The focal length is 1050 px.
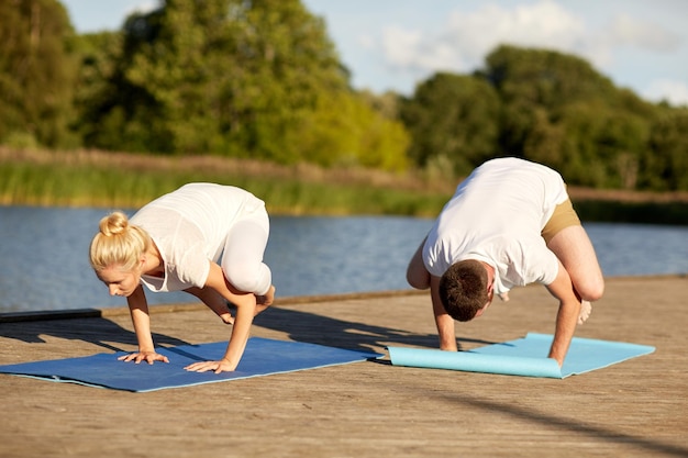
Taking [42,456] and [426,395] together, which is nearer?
[42,456]

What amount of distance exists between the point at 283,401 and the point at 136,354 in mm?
981

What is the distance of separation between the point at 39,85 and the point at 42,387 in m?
35.0

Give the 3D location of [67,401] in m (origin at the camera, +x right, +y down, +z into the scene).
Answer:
(-0.97, 0.60, 3.68)

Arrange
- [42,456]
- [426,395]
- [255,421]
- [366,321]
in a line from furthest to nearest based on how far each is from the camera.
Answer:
[366,321] → [426,395] → [255,421] → [42,456]

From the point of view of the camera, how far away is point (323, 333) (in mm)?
6082

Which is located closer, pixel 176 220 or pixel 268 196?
pixel 176 220

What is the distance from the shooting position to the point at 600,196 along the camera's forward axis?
36.9m

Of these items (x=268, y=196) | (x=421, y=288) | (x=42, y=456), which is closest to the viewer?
(x=42, y=456)

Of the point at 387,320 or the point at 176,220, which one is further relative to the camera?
the point at 387,320

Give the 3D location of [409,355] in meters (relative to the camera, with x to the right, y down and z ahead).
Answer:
(0.30, 0.58, 4.84)

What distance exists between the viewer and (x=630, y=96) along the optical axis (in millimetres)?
71062

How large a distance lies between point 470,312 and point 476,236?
1.15ft

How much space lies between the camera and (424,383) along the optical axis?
14.5 ft

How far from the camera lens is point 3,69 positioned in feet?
124

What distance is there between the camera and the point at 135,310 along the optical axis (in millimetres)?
4508

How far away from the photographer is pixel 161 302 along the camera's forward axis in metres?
11.1

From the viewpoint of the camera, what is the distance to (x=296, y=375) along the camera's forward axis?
14.7ft

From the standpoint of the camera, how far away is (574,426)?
12.0ft

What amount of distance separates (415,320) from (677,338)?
1.67 metres

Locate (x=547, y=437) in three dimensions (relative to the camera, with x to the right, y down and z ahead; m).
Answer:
(0.67, 0.69, 3.46)

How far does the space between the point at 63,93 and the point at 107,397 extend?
117 feet

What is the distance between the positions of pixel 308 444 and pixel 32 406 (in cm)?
102
